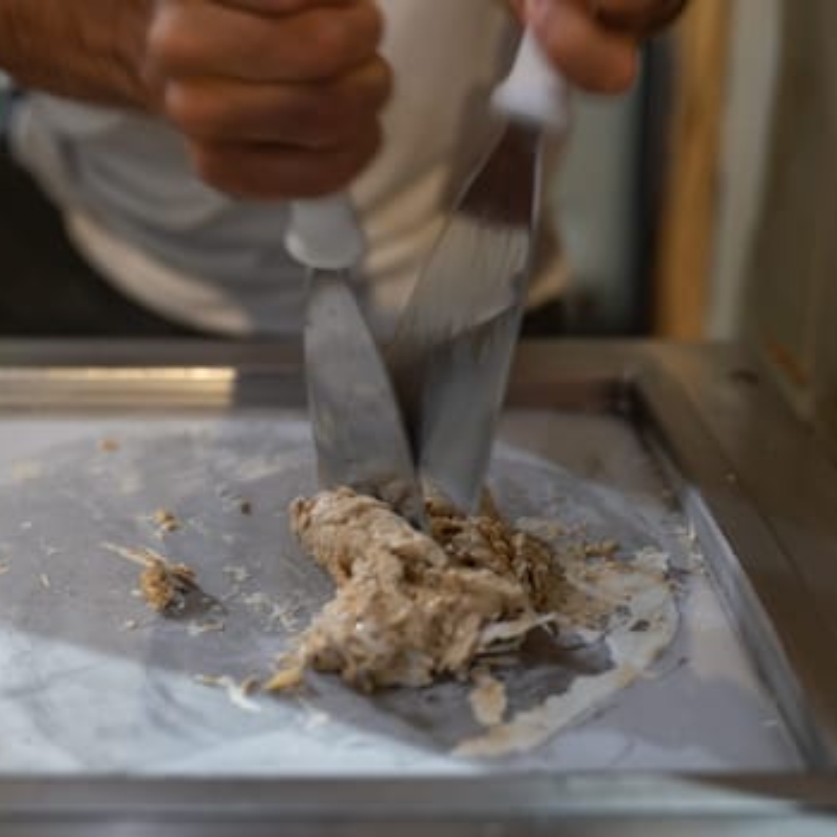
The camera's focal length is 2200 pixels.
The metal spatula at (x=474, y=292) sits 89.0 centimetres from the camera.
